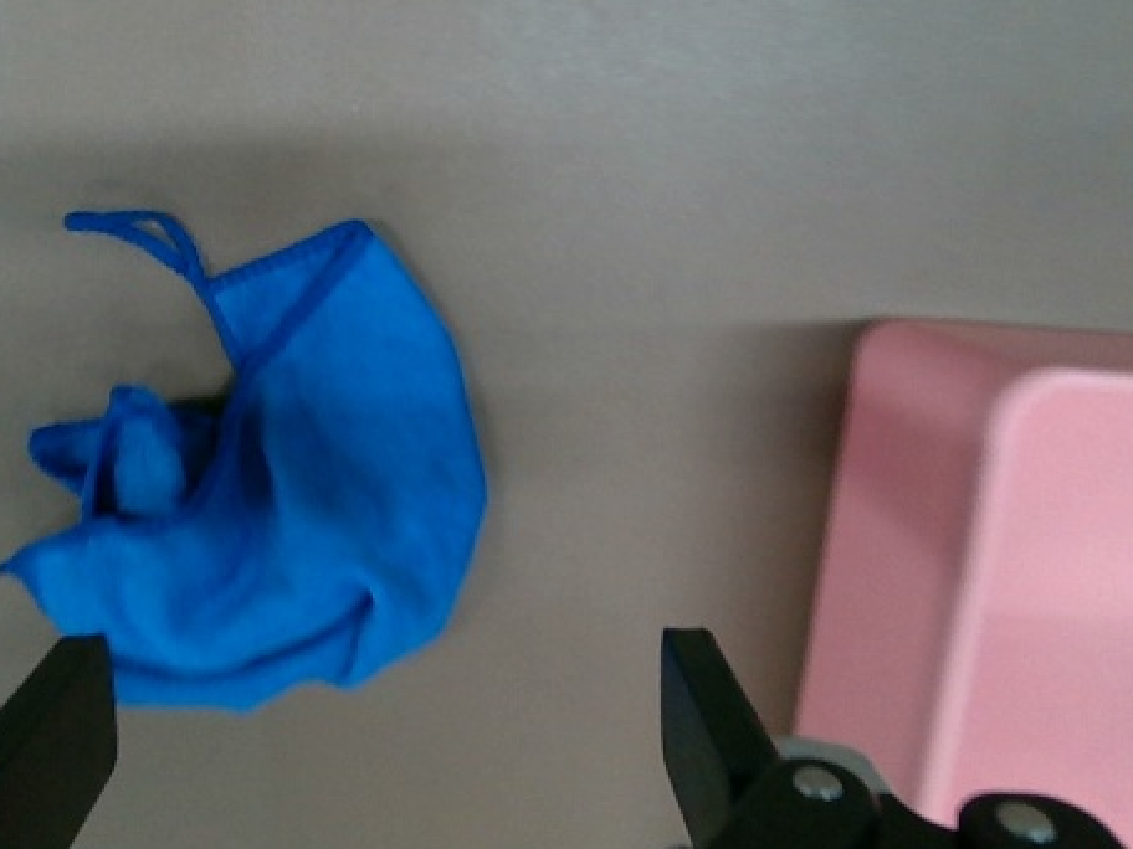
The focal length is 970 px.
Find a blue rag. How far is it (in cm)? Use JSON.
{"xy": [272, 539], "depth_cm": 29.3}
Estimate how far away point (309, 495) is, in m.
0.300
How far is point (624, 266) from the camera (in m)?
0.320
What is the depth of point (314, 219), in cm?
31.6
